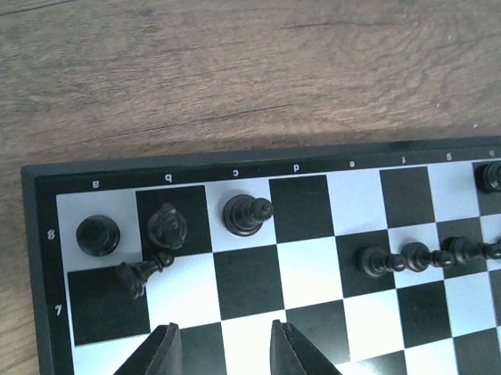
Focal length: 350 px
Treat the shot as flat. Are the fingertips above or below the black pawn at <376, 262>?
below
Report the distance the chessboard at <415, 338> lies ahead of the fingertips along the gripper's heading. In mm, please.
67 millimeters
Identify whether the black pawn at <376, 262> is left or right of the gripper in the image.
right
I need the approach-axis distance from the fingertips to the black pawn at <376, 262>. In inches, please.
3.0 inches
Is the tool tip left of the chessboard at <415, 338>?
yes
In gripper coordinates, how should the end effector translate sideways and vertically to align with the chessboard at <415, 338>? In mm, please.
right: 101 millimeters, down: 64 millimeters
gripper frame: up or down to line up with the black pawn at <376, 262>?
down
